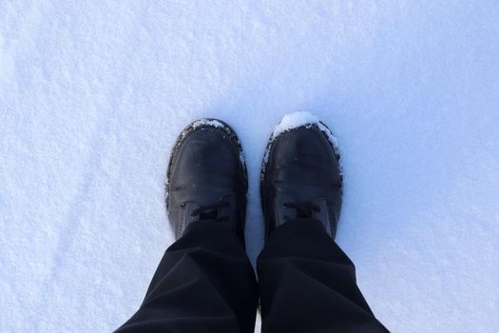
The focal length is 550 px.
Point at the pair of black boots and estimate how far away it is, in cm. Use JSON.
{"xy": [280, 178], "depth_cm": 74.7}
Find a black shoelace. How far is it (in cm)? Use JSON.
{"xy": [302, 209], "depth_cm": 73.6}
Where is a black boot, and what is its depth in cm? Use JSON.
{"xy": [206, 177], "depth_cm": 74.9}
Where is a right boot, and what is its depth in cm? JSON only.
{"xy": [301, 177], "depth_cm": 75.2}
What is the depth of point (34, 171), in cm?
75.6
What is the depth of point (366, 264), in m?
0.76
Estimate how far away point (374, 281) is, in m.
0.76
